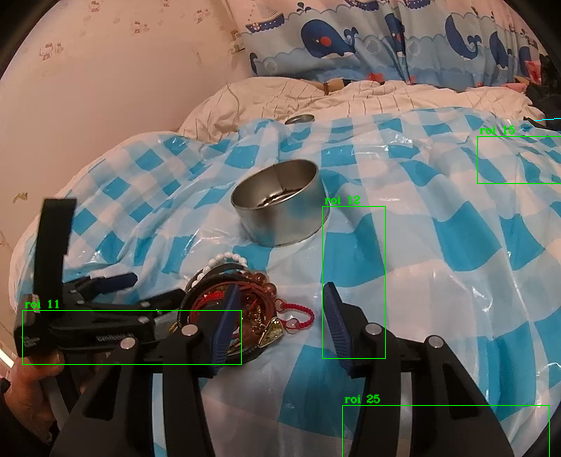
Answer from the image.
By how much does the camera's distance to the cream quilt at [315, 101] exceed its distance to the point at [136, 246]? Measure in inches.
15.3 inches
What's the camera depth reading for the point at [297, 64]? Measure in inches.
30.3 inches
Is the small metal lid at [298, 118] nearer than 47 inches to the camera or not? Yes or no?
yes
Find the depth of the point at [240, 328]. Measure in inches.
5.3 inches
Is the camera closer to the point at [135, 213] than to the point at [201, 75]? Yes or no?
yes
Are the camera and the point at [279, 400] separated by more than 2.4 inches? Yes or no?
yes
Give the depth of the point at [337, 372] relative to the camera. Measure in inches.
4.0 inches
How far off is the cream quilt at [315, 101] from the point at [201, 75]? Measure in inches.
25.6 inches
